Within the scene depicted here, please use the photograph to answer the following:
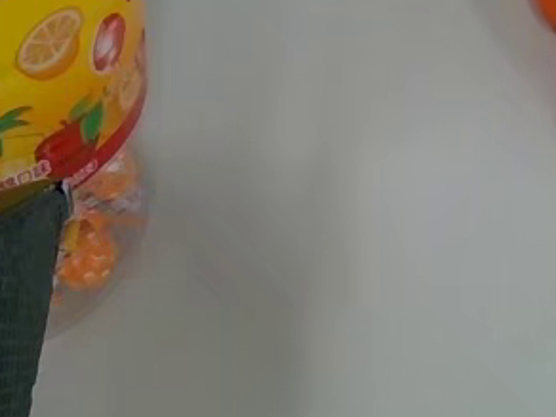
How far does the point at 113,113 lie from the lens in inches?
9.17

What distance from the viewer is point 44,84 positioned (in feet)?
0.653

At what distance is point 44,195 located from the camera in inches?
3.97

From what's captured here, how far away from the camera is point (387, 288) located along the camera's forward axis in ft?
1.020

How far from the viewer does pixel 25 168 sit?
0.215 meters

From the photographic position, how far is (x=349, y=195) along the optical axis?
338mm

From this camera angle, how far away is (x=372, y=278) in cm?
31.3
